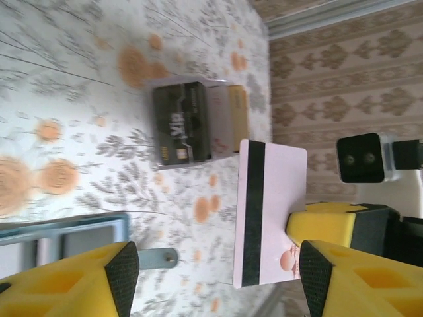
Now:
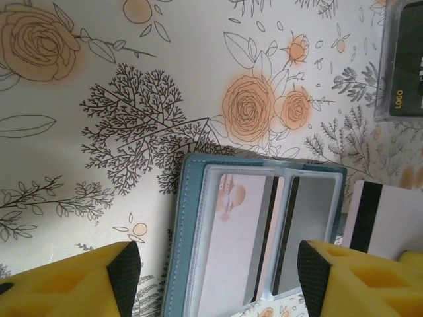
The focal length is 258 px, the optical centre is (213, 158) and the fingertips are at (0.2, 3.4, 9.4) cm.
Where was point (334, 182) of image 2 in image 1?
[111, 228]
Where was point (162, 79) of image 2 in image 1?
out of view
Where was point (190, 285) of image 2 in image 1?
out of view
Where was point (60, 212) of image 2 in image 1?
out of view
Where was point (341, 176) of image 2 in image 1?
[122, 221]
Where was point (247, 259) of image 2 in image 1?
out of view
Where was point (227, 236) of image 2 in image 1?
out of view
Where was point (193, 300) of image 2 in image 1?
out of view
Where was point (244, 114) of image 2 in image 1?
out of view
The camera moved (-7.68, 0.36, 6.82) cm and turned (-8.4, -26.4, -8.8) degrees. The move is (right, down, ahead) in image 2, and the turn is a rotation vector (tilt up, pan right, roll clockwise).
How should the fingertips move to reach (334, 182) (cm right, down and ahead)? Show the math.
Same point in image 1: (111, 228)
Lens distortion: small
Without the rotation = (111, 228) rotated by (8.4, 26.4, 8.8) degrees = (230, 179)
Parallax in x = 230 - 334 = -104 px
Pixels from centre = 230 - 213 = 17 px
Depth = (focal length * move right - pixels from centre * move ahead) / parallax = (258 * (-7.68) - 17 * 6.82) / (-104) = (-1981.44 - 115.94) / (-104) = -2097.38 / (-104) = 20.2 cm
Right of the camera = (x - centre x) * depth / focal length = (334 - 213) * 20.2 / 258 = 9.5 cm
Down from the camera = (y - centre y) * depth / focal length = (182 - 158) * 20.2 / 258 = 1.9 cm
Offset = (right, down, depth) - fingertips = (9.5, 1.9, 20.2) - (0.2, 3.4, 9.4) = (9.3, -1.5, 10.8) cm
Between the fingers? no
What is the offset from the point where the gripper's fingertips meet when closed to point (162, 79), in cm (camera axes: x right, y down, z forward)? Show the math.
Same point in image 1: out of view, so can't triangulate
Estimated depth ~ 12.2 cm
Right of the camera = (x - centre x) * depth / focal length = (162 - 213) * 12.2 / 258 = -2.4 cm
Down from the camera = (y - centre y) * depth / focal length = (79 - 158) * 12.2 / 258 = -3.7 cm
Offset = (right, down, depth) - fingertips = (-2.4, -3.7, 12.2) - (0.2, 3.4, 9.4) = (-2.6, -7.1, 2.8) cm
Between the fingers? no
